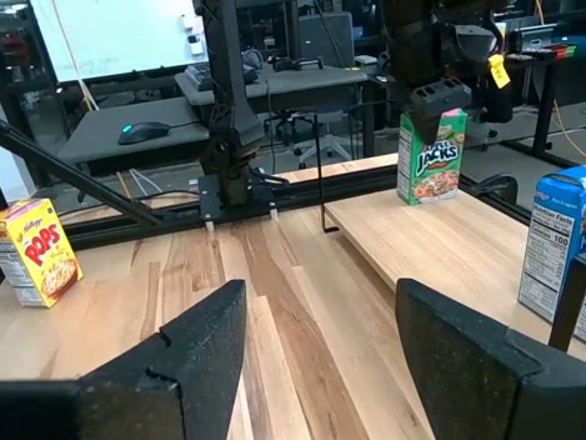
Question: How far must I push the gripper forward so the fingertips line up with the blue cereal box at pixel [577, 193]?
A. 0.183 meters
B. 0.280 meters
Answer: A

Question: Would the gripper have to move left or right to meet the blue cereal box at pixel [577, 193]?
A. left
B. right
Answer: B

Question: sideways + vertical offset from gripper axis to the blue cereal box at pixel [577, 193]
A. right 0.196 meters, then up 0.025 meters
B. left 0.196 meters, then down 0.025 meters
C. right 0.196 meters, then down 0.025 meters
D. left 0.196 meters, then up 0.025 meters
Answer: C

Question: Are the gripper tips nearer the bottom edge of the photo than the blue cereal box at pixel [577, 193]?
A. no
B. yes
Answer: B

